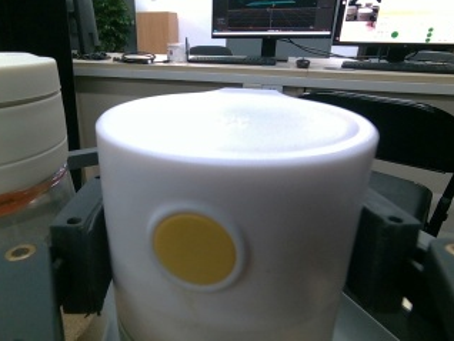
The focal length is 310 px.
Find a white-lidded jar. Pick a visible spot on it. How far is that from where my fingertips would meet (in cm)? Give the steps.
Where the fingertips would meet: pixel (215, 188), depth ~ 11.2 cm
White-lidded jar: pixel (234, 213), depth ~ 5.8 cm
Forward = object depth - fingertip depth = 5.8 - 11.2 = -5.4 cm
Right of the fingertips ~ -0.1 cm
Down from the fingertips ~ 0.1 cm
Distance = sqrt(forward**2 + right**2 + down**2) = sqrt((-5.4)**2 + (-0.1)**2 + 0.1**2) = 5.4 cm
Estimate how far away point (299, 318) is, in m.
0.070
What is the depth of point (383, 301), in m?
0.076
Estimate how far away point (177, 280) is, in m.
0.066
